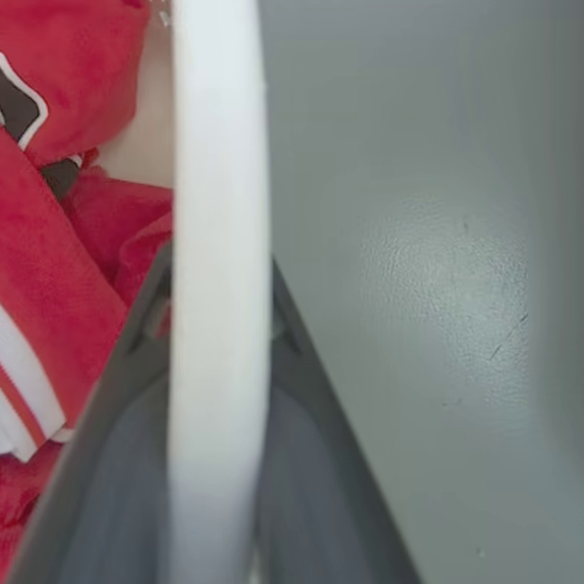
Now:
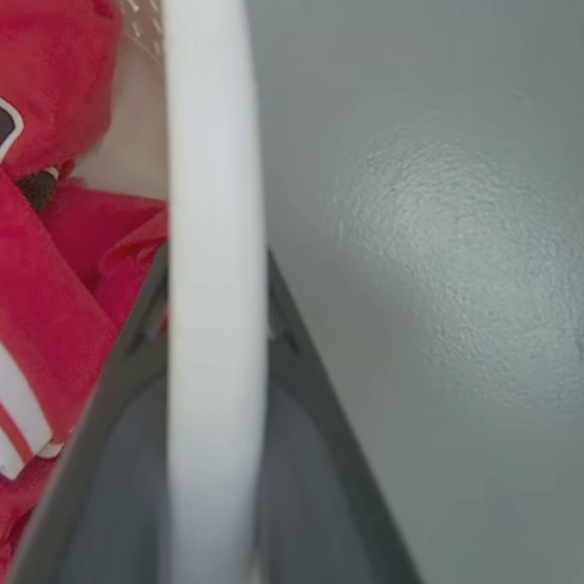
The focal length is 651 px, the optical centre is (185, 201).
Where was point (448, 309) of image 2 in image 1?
[368, 182]
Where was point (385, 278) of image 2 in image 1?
[332, 166]
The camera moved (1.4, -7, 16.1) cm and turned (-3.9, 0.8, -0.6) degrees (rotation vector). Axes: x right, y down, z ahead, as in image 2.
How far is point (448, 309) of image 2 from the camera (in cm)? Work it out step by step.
Match in image 1: (368, 182)
Lens distortion: small
Corrected for the turn = (368, 182) rotated by (3.9, -0.8, 0.6) degrees = (359, 140)
Disparity in y = 140 - 309 = -169 px
Pixels from centre = 140 - 201 = -61 px
Depth = (focal length * move down - pixels from centre * move ahead) / disparity = (651 * (-7) - (-61) * 16.1) / (-169) = (-4557 - (-982.1)) / (-169) = -3574.9 / (-169) = 21.2 cm
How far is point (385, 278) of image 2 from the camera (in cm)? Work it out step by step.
Match in image 1: (332, 166)
Lens distortion: small
Corrected for the turn = (332, 166) rotated by (3.9, -0.8, 0.6) degrees = (324, 123)
Disparity in y = 123 - 278 = -155 px
Pixels from centre = 123 - 201 = -78 px
Depth = (focal length * move down - pixels from centre * move ahead) / disparity = (651 * (-7) - (-78) * 16.1) / (-155) = (-4557 - (-1255.8)) / (-155) = -3301.2 / (-155) = 21.3 cm
